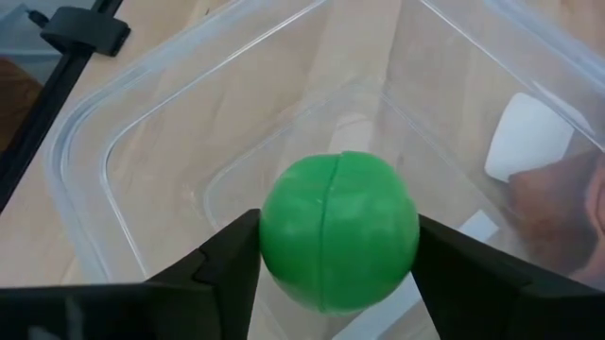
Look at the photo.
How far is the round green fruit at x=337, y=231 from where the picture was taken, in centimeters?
~7.7 cm
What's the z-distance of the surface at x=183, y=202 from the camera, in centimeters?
~16.9 cm
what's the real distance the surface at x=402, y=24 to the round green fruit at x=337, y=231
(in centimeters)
~16.7 cm
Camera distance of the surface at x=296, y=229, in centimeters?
~8.0 cm
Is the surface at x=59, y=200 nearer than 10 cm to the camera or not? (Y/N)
N
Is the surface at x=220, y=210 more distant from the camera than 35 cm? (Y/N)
N
